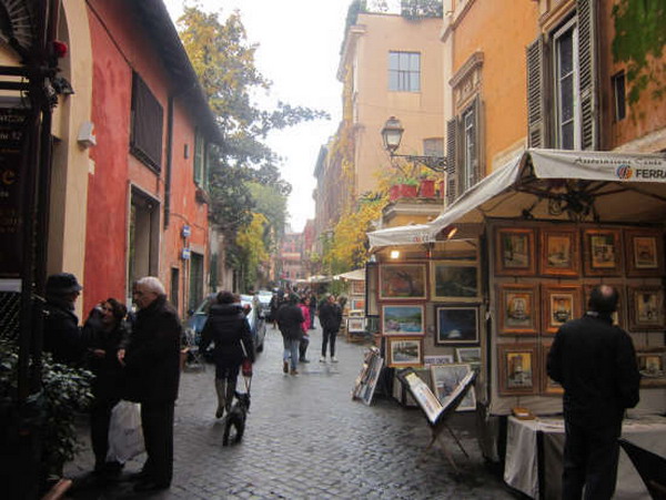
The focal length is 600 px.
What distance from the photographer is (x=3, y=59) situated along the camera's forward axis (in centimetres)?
668

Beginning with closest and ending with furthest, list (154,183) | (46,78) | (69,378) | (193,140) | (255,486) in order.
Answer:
(46,78) < (69,378) < (255,486) < (154,183) < (193,140)

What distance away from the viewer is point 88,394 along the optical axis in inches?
178

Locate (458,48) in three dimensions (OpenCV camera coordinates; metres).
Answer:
(2.73, -4.38, 12.91)

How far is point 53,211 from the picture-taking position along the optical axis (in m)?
7.75

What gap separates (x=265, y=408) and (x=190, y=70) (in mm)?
8544

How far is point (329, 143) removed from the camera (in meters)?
47.8

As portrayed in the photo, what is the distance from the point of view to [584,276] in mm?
5832

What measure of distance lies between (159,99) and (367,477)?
10.7 metres

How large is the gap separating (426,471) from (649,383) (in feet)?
7.53

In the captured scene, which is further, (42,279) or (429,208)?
(429,208)

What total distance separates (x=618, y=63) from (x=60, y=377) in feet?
22.2

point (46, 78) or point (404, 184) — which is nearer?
point (46, 78)

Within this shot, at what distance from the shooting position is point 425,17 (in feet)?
106

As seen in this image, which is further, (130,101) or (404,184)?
(404,184)

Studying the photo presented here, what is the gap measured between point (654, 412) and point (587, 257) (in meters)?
1.58

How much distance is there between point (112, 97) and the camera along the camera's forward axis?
1002 cm

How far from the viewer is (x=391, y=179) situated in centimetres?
2077

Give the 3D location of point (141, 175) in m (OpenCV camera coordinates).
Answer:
(-3.91, -1.52, 12.17)

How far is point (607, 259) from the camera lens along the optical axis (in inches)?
229

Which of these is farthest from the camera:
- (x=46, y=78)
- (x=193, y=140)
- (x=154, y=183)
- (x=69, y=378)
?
(x=193, y=140)

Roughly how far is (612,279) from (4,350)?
17.4 feet

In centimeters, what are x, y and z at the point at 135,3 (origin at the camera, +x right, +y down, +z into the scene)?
(-351, -439, 1062)
